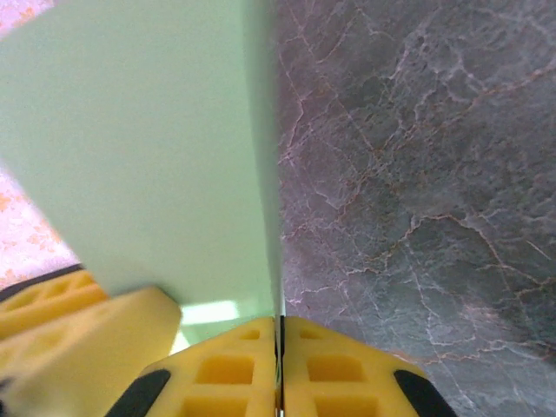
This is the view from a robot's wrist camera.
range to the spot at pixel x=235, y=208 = 8.8cm
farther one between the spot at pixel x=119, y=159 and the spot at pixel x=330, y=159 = the spot at pixel x=330, y=159
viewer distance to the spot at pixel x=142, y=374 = 6.3cm
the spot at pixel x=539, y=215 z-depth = 7.3cm
